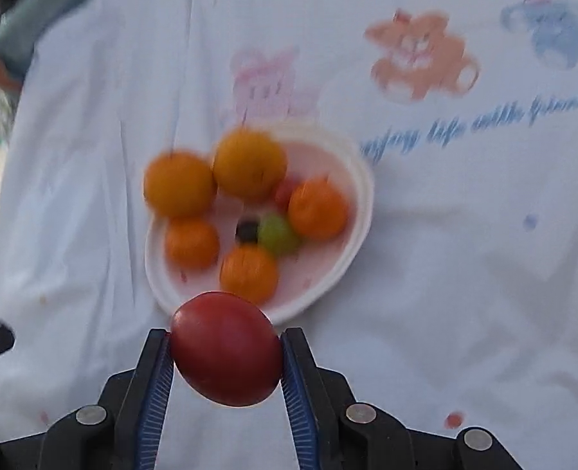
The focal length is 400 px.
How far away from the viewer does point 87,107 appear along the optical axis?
48.4cm

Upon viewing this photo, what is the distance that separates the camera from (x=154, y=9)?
0.561m

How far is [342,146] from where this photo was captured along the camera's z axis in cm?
31.5

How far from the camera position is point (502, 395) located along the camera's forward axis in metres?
0.197

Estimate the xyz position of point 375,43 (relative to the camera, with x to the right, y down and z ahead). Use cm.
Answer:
(9.7, -19.8, 37.3)

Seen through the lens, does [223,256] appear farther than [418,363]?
Yes

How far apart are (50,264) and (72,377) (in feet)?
0.458

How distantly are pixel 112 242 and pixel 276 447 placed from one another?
0.249 metres

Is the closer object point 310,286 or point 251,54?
point 310,286

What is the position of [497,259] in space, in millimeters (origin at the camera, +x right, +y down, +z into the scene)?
(138, 15, 235)

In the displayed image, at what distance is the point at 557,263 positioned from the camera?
8.47 inches

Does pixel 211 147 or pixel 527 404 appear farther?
pixel 211 147

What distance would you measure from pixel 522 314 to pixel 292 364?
0.613 ft

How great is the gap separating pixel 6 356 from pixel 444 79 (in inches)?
20.13

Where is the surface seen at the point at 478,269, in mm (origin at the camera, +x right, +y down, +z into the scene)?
(125, 21, 238)

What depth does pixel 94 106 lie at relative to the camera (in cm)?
48.8

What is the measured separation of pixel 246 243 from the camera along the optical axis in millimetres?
312

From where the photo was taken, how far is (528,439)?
0.579 feet

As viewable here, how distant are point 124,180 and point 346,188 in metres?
0.243

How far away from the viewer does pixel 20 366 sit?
1.002 ft

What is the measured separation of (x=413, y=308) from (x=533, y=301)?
0.081 metres

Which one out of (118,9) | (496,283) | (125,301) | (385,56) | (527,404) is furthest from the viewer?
(118,9)

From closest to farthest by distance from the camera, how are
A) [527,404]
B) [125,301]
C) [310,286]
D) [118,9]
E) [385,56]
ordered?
[527,404], [310,286], [125,301], [385,56], [118,9]
